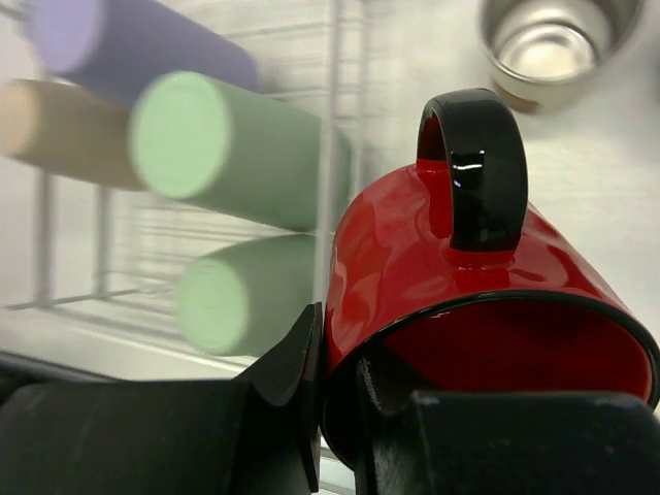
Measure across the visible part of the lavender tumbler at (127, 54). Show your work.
Physical size ≈ 13.3 cm
Opposite edges: (37, 54), (248, 54)
Size in pixels = 248 − 37 = 211 px
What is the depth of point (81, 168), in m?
0.30
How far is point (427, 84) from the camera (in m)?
0.31
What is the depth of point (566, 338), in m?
0.12
